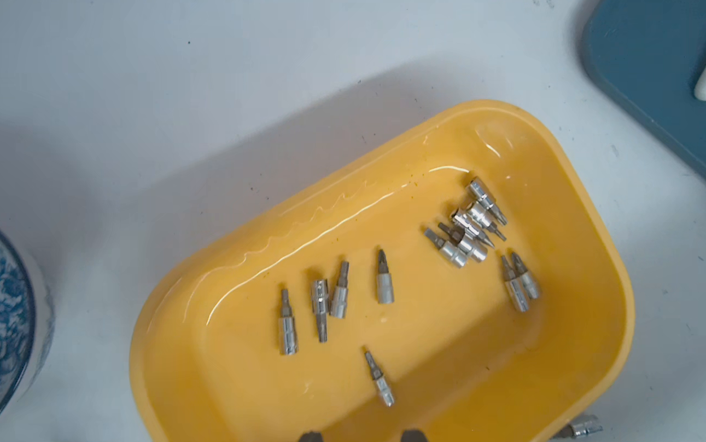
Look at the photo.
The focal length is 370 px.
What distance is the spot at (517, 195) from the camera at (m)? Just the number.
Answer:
0.257
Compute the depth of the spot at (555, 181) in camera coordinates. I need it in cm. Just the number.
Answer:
22.7
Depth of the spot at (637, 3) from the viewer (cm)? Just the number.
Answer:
32.1
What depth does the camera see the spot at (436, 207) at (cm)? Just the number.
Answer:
26.7
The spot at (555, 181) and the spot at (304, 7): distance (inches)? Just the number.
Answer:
7.9
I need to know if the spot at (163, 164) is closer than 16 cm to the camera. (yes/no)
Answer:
No.
